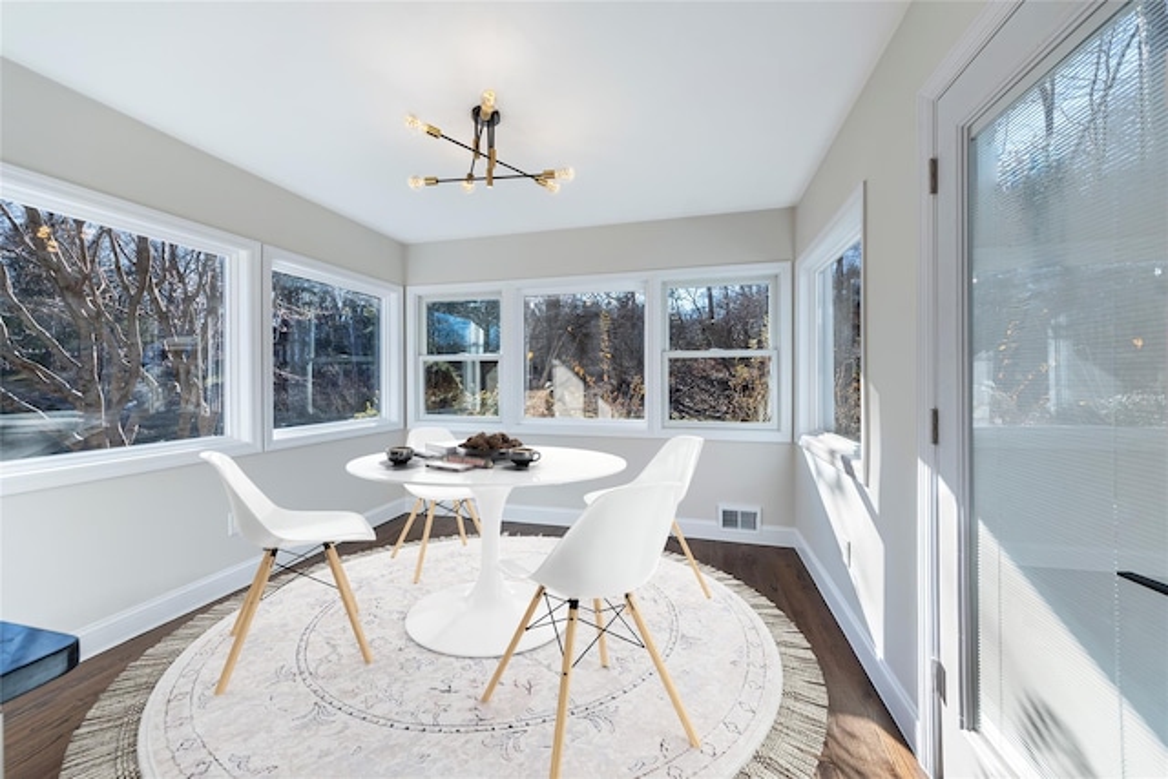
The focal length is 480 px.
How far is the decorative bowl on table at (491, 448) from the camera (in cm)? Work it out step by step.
Endpoints: (458, 445), (523, 445)
Real size ≈ 29.6 cm
Size in the image = 523 - 458 = 65 px
Depth = focal length · real size / size in the image = 480 · 29.6 / 65 = 218.6 cm
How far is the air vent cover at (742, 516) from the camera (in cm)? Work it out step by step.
Endpoints: (718, 517), (761, 519)
Real size ≈ 32.1 cm
Size in the image = √((761 - 718)² + (519 - 517)²) = 43 px
Depth = focal length · real size / size in the image = 480 · 32.1 / 43 = 358.3 cm
